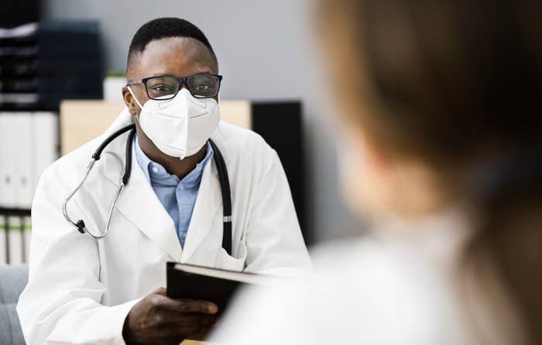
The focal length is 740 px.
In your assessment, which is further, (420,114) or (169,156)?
(169,156)

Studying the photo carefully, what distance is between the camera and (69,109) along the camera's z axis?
3250 millimetres

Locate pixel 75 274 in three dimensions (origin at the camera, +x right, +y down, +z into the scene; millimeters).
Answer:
(-379, 198, 1443)

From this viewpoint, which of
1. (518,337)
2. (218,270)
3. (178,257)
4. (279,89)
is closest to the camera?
(518,337)

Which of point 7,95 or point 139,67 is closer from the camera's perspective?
point 139,67

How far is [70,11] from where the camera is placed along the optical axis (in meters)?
3.86

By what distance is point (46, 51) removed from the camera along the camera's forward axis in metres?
3.46

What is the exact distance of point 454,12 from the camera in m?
0.50

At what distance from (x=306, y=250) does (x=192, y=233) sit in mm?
280

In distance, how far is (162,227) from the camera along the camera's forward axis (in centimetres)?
156

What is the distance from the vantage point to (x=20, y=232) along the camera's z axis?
10.5 ft

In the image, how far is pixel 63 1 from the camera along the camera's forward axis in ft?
12.8

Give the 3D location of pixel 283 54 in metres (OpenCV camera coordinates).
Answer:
(0.05, -0.49, 3.12)

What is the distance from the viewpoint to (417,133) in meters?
0.53

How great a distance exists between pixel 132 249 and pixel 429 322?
3.54 ft

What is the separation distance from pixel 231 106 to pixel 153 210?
1.34m

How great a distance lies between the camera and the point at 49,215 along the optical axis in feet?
4.96

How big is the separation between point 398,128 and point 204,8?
2.90 metres

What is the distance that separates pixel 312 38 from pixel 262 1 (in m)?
2.64

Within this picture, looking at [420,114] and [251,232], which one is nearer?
[420,114]

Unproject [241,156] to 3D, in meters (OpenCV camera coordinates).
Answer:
(-0.07, -0.04, 1.73)

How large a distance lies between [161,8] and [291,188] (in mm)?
1110

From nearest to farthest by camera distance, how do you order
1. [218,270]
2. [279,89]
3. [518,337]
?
[518,337]
[218,270]
[279,89]
